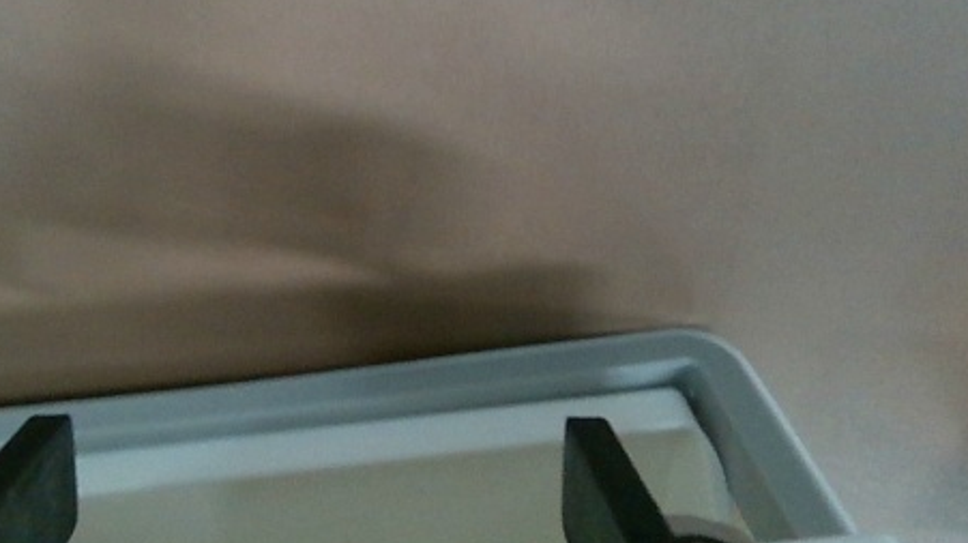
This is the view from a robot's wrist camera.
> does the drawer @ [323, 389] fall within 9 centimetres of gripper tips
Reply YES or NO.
YES
